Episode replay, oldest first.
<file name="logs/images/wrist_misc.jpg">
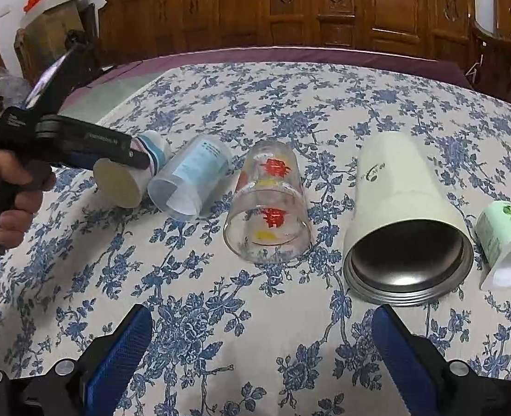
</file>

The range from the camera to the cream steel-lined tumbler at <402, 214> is 143mm.
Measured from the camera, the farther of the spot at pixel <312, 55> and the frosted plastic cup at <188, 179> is the spot at pixel <312, 55>.
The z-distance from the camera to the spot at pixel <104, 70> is 1452mm.
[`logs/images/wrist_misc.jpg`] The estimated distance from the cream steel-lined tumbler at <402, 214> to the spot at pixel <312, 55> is 1015mm.
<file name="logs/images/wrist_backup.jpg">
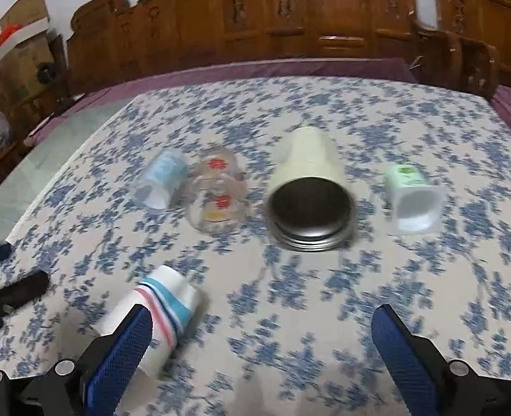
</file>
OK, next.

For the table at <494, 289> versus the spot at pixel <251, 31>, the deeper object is the spot at pixel <251, 31>.
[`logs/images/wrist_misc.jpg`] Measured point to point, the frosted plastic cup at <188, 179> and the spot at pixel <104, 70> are 1713mm apart.
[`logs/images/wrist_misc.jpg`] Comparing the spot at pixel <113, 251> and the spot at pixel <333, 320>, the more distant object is the spot at pixel <113, 251>.
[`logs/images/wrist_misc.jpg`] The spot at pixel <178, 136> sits 411mm from the camera.
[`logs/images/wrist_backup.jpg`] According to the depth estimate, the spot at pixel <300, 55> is 1170mm from the camera.
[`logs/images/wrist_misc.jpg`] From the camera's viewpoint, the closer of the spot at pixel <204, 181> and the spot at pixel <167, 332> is the spot at pixel <167, 332>.
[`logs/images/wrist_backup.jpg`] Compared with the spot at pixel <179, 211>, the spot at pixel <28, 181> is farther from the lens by 221mm.
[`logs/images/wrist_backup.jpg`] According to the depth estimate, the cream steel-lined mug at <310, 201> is 285mm from the camera.
